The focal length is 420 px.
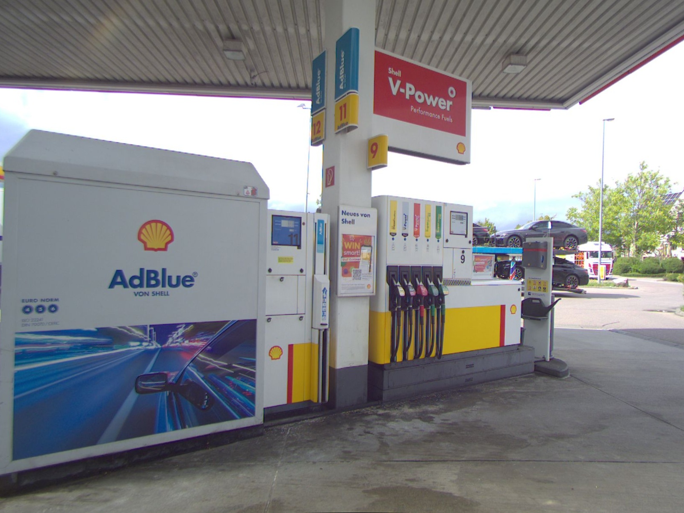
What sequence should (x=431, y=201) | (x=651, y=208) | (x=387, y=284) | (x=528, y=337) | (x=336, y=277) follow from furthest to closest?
(x=651, y=208) → (x=528, y=337) → (x=431, y=201) → (x=387, y=284) → (x=336, y=277)

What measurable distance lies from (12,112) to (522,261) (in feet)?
19.5

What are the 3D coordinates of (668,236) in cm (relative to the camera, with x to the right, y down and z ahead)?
(4978, -292, 6220)

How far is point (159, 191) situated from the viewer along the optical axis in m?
3.22

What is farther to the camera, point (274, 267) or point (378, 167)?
point (378, 167)

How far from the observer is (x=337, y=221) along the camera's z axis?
416cm

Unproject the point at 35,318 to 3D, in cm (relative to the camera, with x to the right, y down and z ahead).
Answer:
(-200, 39, 282)

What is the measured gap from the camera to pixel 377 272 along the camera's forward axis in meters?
4.44

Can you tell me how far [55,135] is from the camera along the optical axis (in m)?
2.95

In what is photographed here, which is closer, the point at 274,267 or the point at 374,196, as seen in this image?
the point at 274,267

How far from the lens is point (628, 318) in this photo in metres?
11.7

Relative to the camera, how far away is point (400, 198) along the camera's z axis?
4511 millimetres

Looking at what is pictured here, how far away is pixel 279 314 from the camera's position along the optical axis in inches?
151

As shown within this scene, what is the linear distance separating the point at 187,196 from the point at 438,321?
2.92 metres

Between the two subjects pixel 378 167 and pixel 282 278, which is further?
pixel 378 167

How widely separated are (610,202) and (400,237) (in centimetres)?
7944

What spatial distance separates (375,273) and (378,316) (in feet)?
1.41

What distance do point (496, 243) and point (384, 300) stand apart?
1720 cm

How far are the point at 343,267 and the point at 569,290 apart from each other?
21457mm

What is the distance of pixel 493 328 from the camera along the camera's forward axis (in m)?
5.33

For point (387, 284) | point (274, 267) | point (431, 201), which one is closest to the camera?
point (274, 267)

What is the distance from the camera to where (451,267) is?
4938mm

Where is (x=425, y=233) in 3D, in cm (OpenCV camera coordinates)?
(94, -25, 468)
